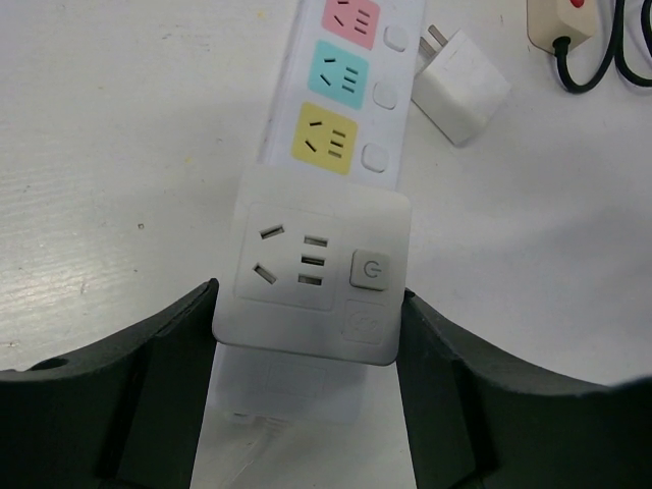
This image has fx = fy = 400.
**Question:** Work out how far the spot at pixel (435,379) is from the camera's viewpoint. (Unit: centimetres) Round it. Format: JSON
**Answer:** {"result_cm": 9}

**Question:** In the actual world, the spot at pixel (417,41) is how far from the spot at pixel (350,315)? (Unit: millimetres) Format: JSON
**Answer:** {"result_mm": 197}

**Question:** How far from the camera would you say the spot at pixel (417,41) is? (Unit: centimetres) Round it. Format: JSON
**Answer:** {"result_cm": 25}

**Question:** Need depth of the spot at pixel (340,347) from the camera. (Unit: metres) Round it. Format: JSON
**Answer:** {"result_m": 0.13}

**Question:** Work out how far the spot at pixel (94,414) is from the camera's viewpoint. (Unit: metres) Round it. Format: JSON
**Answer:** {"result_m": 0.07}

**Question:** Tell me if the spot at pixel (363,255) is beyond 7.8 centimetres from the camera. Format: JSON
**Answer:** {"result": true}

